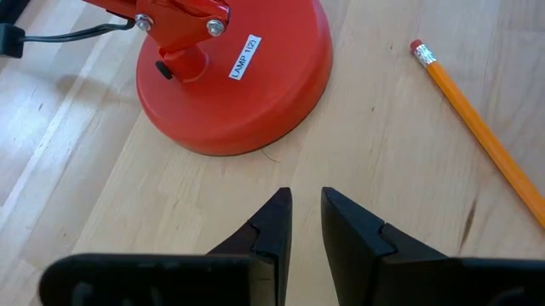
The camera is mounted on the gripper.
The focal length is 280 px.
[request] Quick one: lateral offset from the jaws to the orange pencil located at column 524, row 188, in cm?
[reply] 11.4 cm to the right.
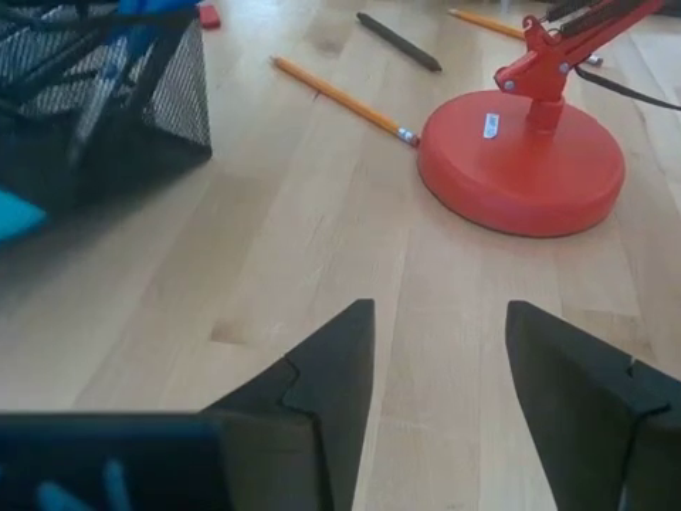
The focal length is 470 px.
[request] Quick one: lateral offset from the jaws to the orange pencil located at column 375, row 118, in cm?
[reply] 2.6 cm to the left.
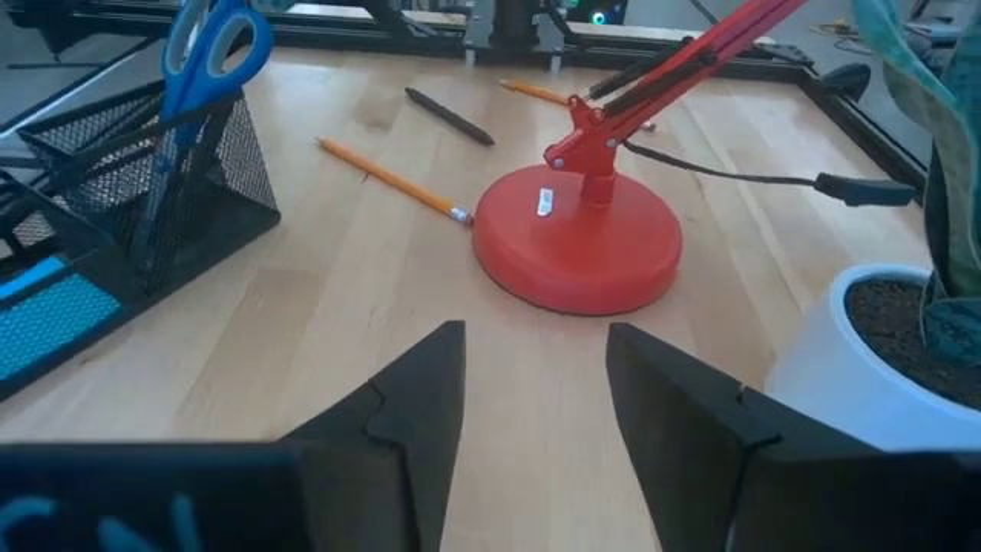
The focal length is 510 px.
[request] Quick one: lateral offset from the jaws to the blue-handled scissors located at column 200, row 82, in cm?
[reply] 17.7 cm to the left.
